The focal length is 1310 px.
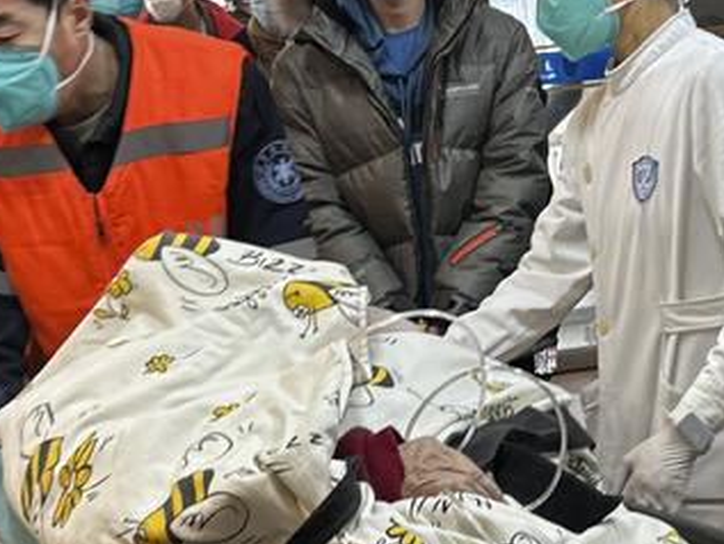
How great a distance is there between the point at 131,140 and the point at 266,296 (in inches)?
19.2

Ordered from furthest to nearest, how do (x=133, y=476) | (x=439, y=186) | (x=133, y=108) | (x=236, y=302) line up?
(x=439, y=186)
(x=133, y=108)
(x=236, y=302)
(x=133, y=476)

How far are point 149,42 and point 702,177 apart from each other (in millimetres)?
931

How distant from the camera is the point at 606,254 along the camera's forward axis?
2.14 m

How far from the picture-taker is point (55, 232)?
210cm

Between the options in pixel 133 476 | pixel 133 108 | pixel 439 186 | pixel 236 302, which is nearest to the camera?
pixel 133 476

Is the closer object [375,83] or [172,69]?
[172,69]

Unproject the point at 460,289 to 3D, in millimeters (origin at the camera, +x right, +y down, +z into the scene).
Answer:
(188, 33, 2498)

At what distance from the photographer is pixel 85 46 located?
214 centimetres

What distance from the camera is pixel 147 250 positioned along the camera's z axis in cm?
181

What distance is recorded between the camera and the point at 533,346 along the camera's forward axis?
2331mm

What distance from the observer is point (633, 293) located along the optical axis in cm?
209

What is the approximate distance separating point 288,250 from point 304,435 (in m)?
0.80

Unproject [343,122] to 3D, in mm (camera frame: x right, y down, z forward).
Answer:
(-36, -301, 2640)

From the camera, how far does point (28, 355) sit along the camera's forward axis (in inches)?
86.6

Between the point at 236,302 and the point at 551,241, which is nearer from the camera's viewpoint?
the point at 236,302

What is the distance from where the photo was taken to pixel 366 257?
262 cm

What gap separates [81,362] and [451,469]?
0.52 m

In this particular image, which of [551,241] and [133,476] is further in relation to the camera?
[551,241]

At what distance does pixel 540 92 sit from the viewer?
8.89 ft

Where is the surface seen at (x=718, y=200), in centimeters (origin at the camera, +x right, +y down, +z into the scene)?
(53, -11, 190)

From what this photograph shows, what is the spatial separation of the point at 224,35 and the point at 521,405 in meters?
2.48

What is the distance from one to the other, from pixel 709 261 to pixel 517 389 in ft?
1.35
